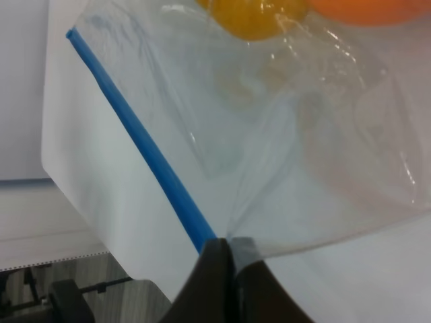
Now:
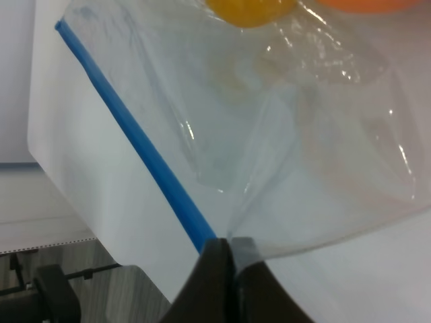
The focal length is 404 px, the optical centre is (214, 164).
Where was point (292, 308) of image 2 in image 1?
on the gripper
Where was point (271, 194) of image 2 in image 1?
[280, 205]
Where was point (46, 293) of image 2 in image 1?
[60, 307]
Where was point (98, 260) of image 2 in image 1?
[111, 274]
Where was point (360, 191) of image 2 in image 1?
[369, 201]
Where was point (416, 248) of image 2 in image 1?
[427, 257]
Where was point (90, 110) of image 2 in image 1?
[101, 126]
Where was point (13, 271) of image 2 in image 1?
[27, 285]
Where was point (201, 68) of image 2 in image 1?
[208, 82]
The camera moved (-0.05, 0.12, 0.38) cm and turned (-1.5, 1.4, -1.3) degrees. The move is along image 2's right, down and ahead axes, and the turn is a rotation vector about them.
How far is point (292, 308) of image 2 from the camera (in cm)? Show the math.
Same point in image 1: it moves with the camera, so can't triangulate
Depth by eye ≈ 8.1 cm
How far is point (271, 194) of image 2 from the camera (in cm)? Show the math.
Same point in image 1: (280, 205)
Lens distortion: small
With the camera's turn undone = (280, 205) rotated by (1.5, -1.4, 1.3) degrees = (269, 196)
Parallax in x = 269 − 271 = -2 px, too small to triangulate
Depth by eye ≈ 26.0 cm
